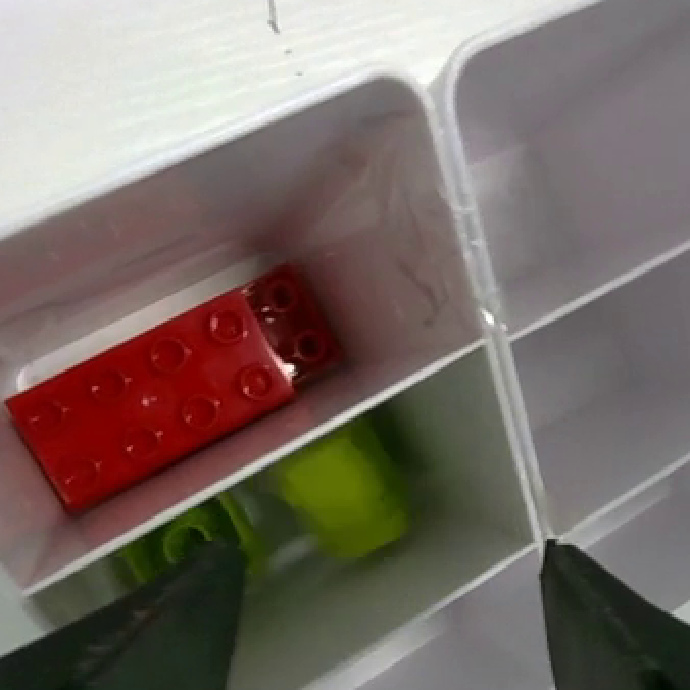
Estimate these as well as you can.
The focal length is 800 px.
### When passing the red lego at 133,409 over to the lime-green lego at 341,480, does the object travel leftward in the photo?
no

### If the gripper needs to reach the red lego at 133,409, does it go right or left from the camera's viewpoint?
left

